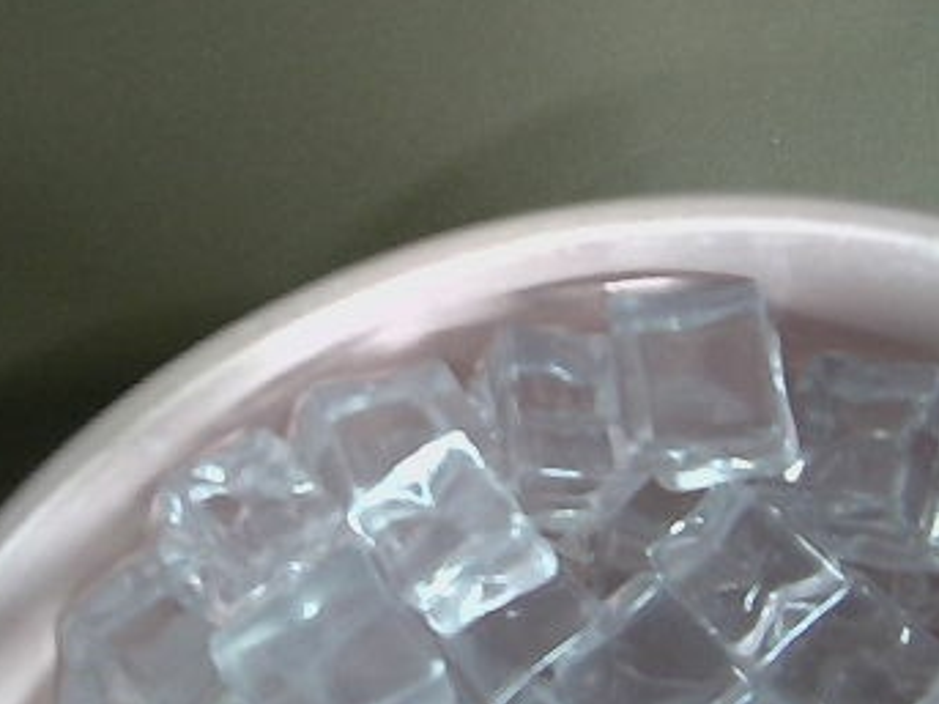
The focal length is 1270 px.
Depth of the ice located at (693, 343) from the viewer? 6.6 inches
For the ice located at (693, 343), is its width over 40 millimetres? no
